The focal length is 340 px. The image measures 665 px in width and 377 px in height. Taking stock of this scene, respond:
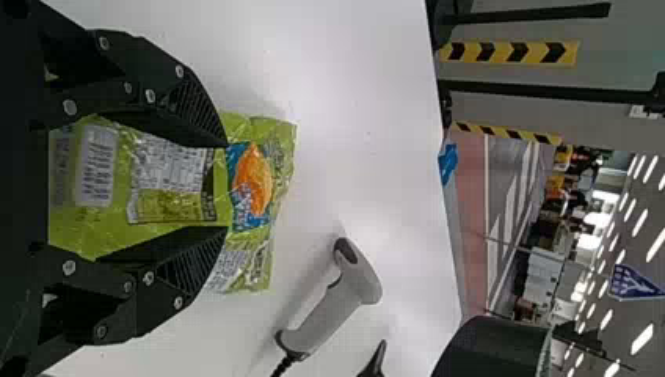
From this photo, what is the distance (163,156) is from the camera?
0.235 metres

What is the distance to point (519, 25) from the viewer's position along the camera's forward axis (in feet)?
6.947

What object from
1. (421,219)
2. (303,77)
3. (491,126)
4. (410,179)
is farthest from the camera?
(491,126)

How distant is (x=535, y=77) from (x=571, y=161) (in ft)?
29.132

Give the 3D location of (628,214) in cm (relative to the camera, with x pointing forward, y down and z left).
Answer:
(817.1, 66.8, -716.5)

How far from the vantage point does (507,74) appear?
2.197 metres

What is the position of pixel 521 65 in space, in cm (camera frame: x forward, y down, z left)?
(210.8, -76.1, -117.9)

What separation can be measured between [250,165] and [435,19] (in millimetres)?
2235

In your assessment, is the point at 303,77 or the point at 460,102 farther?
the point at 460,102

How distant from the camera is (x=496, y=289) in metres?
7.459

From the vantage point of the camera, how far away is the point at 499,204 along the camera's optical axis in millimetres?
5537

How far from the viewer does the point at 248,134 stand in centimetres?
28.2

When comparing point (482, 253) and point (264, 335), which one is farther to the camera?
point (482, 253)

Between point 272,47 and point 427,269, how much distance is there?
83.0cm

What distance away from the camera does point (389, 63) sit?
474 mm

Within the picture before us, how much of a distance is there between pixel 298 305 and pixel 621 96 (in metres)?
1.408

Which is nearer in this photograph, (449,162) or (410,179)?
(410,179)

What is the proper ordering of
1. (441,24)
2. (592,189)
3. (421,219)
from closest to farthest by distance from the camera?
1. (421,219)
2. (441,24)
3. (592,189)

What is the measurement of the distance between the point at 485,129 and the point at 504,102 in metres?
0.272

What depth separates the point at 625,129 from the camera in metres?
2.006

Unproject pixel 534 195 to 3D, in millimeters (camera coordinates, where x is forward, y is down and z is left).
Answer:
(8507, 218, -5065)

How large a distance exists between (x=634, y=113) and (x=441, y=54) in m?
1.165

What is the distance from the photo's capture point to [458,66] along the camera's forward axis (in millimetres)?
2360
